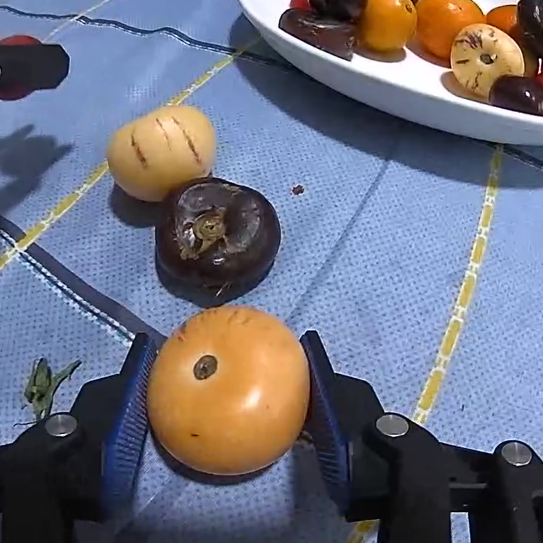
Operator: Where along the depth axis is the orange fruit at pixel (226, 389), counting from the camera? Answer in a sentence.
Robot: It's about 9.5 centimetres away.
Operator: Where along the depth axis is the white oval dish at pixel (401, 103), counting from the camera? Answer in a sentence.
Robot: It's about 16.3 centimetres away.
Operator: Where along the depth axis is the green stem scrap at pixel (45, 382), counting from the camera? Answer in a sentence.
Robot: It's about 12.2 centimetres away.
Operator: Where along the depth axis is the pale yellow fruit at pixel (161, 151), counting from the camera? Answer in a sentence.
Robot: It's about 14.1 centimetres away.
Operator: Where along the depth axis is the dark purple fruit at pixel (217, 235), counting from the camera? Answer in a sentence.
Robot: It's about 13.4 centimetres away.
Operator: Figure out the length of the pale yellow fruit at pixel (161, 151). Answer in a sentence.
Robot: I make the pale yellow fruit at pixel (161, 151) about 4.0 centimetres.
